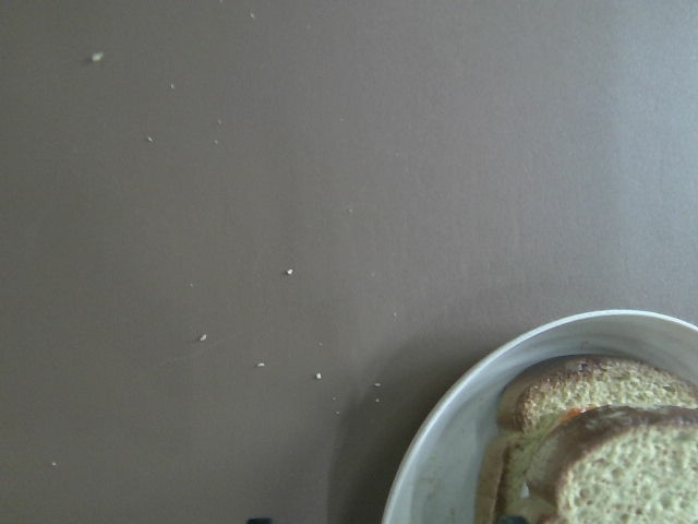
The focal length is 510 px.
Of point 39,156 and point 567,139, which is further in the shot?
point 567,139

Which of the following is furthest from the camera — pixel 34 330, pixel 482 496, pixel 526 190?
pixel 526 190

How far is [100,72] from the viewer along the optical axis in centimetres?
19.1

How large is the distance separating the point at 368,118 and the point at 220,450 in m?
0.15

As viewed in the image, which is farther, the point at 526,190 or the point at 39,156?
the point at 526,190

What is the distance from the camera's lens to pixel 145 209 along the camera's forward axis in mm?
194

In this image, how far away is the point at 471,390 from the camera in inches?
7.92

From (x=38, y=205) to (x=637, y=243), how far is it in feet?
0.84

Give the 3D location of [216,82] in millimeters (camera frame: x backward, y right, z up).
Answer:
(-200, -52, 72)

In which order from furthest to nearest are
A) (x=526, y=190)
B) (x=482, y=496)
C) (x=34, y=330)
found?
(x=526, y=190)
(x=482, y=496)
(x=34, y=330)

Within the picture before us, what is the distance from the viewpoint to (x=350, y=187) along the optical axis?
210mm

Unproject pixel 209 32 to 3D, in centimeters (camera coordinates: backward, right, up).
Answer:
(-19.9, -5.5, 9.2)

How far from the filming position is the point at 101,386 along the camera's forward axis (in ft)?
0.62

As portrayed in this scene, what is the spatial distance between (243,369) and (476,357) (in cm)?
9.9

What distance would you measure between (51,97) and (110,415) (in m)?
0.12

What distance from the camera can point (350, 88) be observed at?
0.21 metres

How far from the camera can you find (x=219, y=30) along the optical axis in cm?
20.0

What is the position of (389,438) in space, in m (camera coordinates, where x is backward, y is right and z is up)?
(-0.212, 0.017, -0.072)

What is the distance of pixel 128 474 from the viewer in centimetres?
19.1

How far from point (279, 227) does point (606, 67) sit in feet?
0.56

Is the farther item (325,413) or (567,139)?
(567,139)

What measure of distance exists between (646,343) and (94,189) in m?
0.23

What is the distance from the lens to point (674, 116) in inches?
9.63
